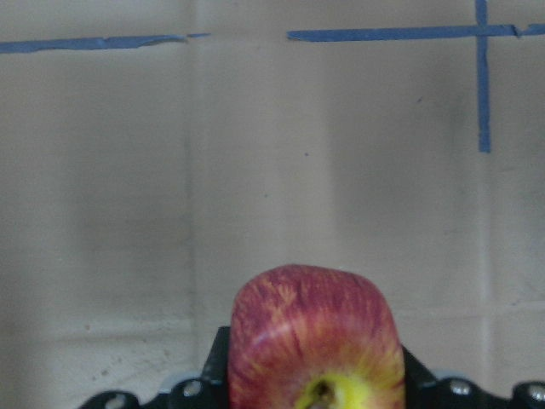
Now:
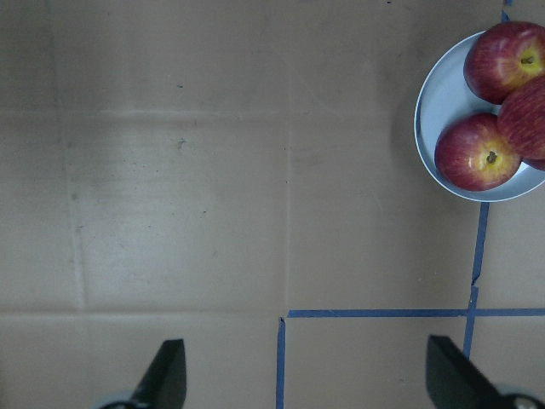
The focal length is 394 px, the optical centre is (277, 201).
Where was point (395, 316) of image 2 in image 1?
out of view
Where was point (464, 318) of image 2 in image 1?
out of view
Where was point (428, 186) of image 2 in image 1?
out of view
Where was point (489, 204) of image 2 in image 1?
out of view
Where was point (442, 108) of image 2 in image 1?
out of view
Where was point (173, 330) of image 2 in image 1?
out of view
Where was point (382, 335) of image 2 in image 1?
out of view
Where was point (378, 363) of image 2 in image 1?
out of view
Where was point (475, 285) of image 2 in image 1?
out of view
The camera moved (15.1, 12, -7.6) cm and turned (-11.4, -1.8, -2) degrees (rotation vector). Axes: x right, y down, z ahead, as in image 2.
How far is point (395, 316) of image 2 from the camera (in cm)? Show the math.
In image 1: out of view, so can't triangulate
Estimated depth: about 49.0 cm
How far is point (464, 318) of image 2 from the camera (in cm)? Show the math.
In image 1: out of view, so can't triangulate
Estimated depth: about 49.3 cm
